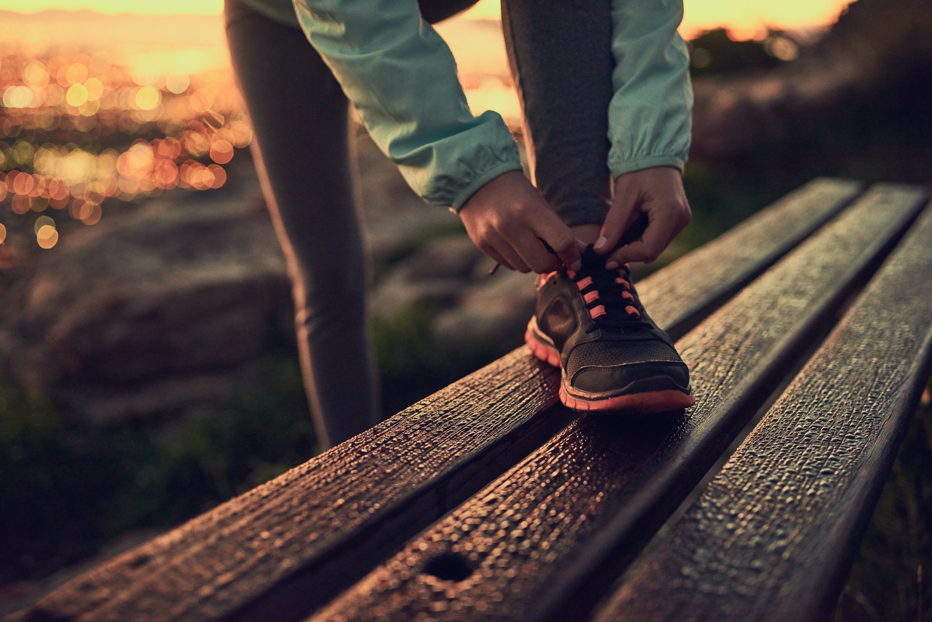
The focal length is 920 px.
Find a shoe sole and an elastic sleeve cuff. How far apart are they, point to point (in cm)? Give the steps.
Shoe sole: at (612, 401), depth ≈ 71.1 cm
Elastic sleeve cuff: at (482, 182), depth ≈ 74.7 cm
Gap across the image ≈ 20.2 cm
Depth gap = 74.7 - 71.1 = 3.6 cm
Total distance = √(gap across the image² + depth gap²) = √(20.2² + 3.6²) = 20.5 cm
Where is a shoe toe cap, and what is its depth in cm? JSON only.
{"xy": [632, 378], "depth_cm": 71.1}
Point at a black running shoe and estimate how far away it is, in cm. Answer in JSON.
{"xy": [605, 341], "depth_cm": 76.0}
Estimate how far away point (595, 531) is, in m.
0.587
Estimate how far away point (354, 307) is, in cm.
106.5
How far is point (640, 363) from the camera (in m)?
0.724
